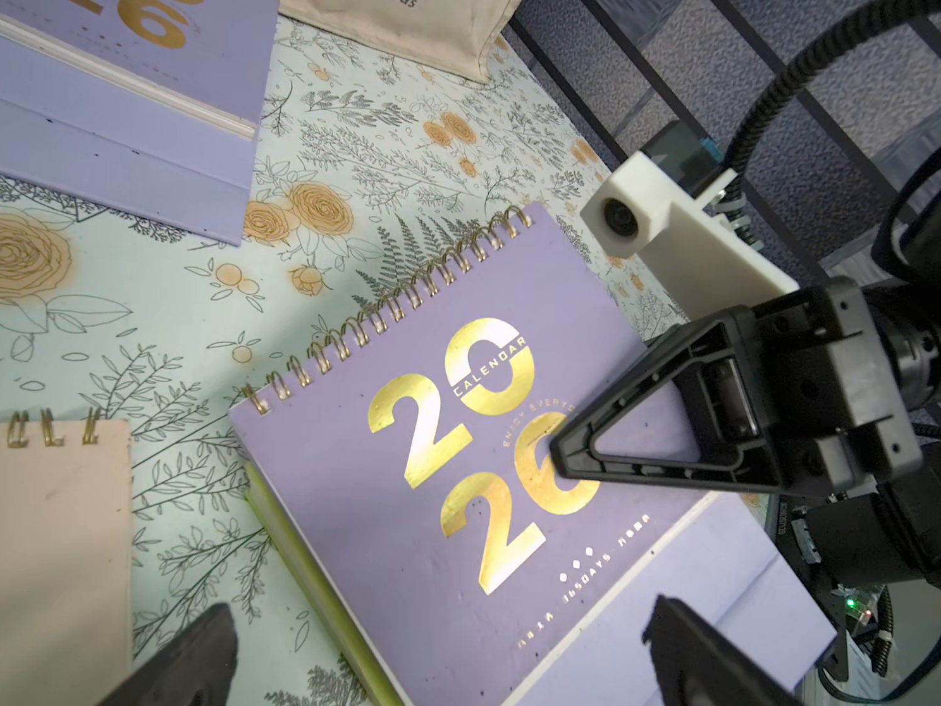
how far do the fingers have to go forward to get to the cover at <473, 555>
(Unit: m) Roughly 0.049 m.
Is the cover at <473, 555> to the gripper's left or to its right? Right.
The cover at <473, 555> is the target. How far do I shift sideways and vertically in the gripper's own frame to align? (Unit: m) 0.012 m right, 0.036 m down.
